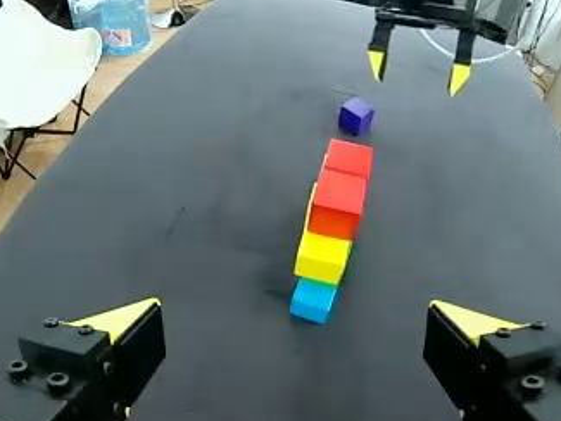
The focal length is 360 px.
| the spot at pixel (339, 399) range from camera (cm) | 25.3 |
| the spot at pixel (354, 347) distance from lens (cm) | 28.0 |
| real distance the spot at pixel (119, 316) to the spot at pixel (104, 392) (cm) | 2.7 |
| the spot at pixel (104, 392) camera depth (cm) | 6.8 |
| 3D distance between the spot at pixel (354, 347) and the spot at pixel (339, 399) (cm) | 4.6 |
